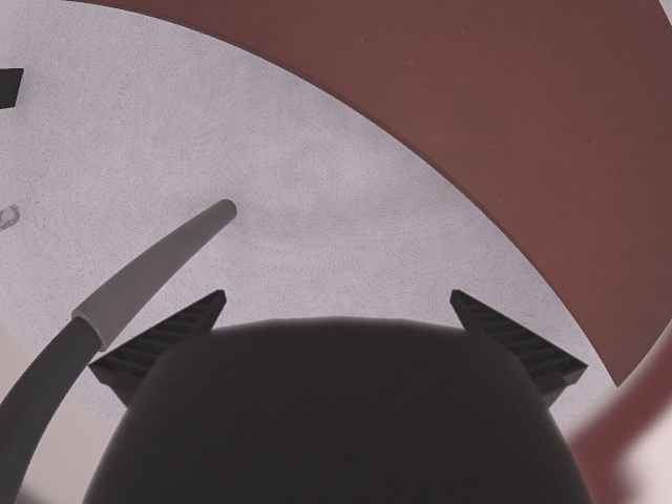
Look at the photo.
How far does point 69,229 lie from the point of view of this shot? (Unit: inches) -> 37.0 inches
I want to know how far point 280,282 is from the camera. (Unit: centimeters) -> 105.4 centimeters
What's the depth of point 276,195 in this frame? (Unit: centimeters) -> 90.5 centimeters
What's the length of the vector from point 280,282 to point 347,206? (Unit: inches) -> 16.3 inches
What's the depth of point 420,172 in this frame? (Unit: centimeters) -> 86.8 centimeters
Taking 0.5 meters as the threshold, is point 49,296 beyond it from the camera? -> Yes
